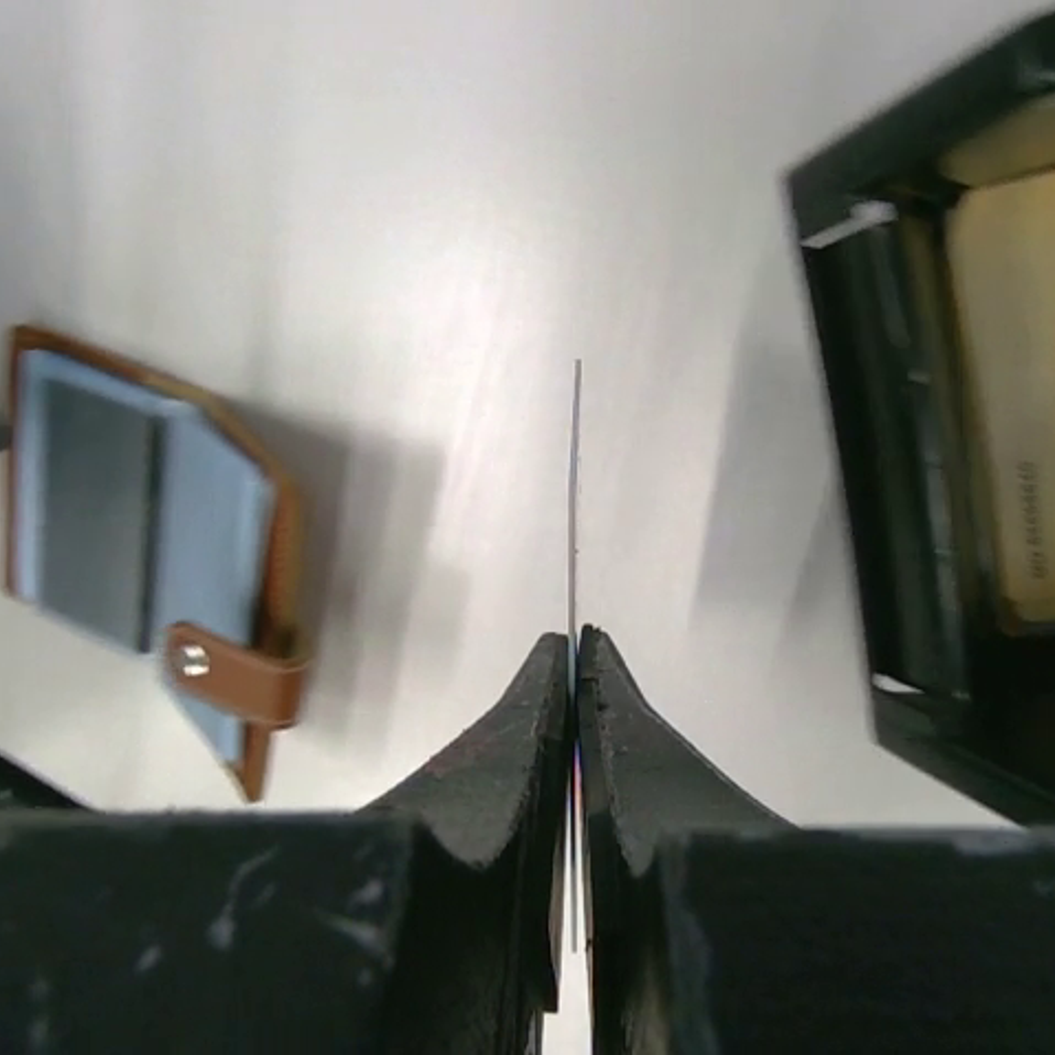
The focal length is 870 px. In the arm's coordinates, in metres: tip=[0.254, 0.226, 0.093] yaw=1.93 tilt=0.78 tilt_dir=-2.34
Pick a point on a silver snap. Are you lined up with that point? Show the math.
Silver snap: pixel (190, 659)
Spot straight below the gripper: (704, 559)
Error right in the picture ≈ -0.125 m
Error up in the picture ≈ -0.029 m
Picture right, in the arm's axes = (cos(yaw), sin(yaw)) = (cos(1.93), sin(1.93)) = (-0.352, 0.936)
Picture up, in the arm's axes = (-sin(yaw), cos(yaw)) = (-0.936, -0.352)
Move = error right × picture right + error up × picture up = -0.125 × (-0.352, 0.936) + (-0.029) × (-0.936, -0.352) = (0.071, -0.107) m
Target = tip + move = (0.254, 0.226) + (0.071, -0.107) = (0.325, 0.119) m
Length of the move = √(0.071² + (-0.107)²) = 0.128 m
Lined up (within 0.02 m)? 0.128 ≥ 0.02, so no
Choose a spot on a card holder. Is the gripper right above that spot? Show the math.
Card holder: pixel (150, 509)
Spot straight below the gripper: (704, 559)
Error right in the picture ≈ -0.181 m
Error up in the picture ≈ 0.003 m
Picture right, in the arm's axes = (cos(yaw), sin(yaw)) = (cos(1.93), sin(1.93)) = (-0.352, 0.936)
Picture up, in the arm's axes = (-sin(yaw), cos(yaw)) = (-0.936, -0.352)
Move = error right × picture right + error up × picture up = -0.181 × (-0.352, 0.936) + 0.003 × (-0.936, -0.352) = (0.061, -0.170) m
Target = tip + move = (0.254, 0.226) + (0.061, -0.170) = (0.315, 0.056) m
Length of the move = √(0.061² + (-0.170)²) = 0.181 m
Lined up (within 0.02 m)? 0.181 ≥ 0.02, so no
